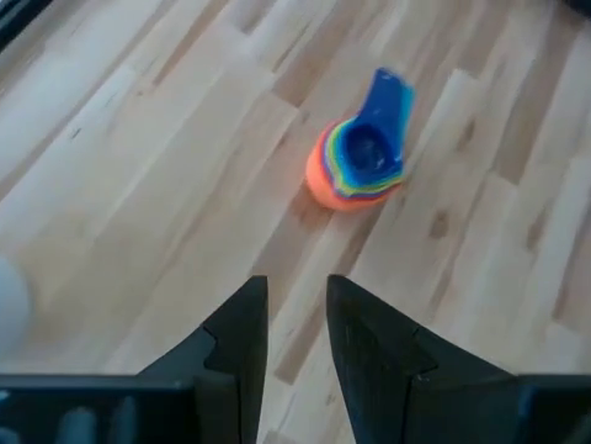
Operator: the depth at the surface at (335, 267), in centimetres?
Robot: roughly 40.6 centimeters
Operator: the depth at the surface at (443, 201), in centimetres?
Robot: roughly 45.8 centimeters
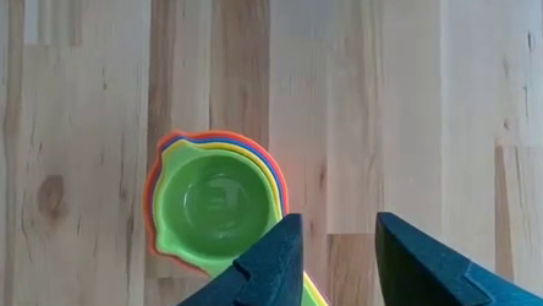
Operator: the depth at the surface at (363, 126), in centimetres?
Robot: roughly 30.1 centimeters
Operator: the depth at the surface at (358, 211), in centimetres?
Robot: roughly 29.6 centimeters
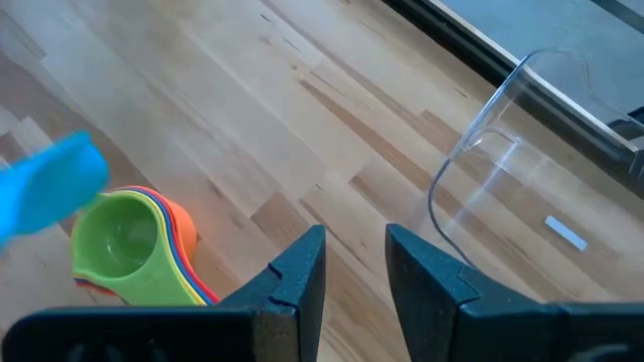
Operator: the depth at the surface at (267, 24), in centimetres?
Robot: roughly 36.6 centimeters
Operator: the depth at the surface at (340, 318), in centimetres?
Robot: roughly 29.0 centimeters
